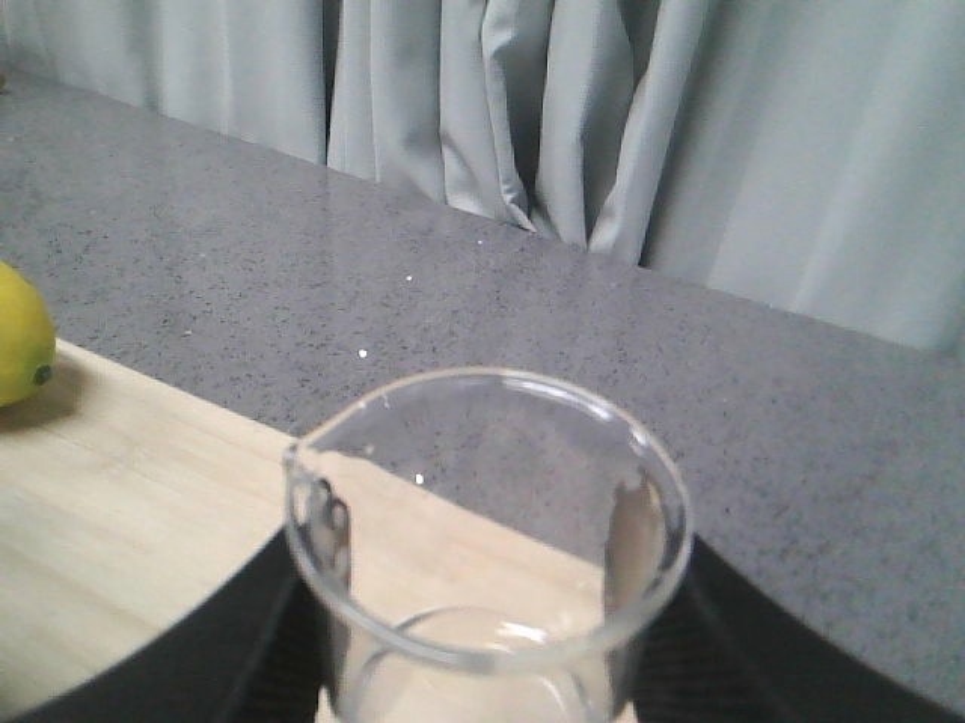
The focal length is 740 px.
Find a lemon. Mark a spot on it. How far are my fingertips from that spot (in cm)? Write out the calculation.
Where the fingertips would meet: pixel (492, 545), depth ≈ 11.7 cm
Lemon: pixel (14, 341), depth ≈ 27.6 cm
Forward = object depth - fingertip depth = 27.6 - 11.7 = 15.9 cm
Right of the fingertips ≈ -17.6 cm
Down from the fingertips ≈ -3.3 cm
Distance = sqrt(forward^2 + right^2 + down^2) = sqrt(15.9^2 + (-17.6)^2 + (-3.3)^2) = 23.9 cm
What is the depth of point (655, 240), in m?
0.568
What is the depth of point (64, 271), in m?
0.434
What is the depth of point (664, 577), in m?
0.090
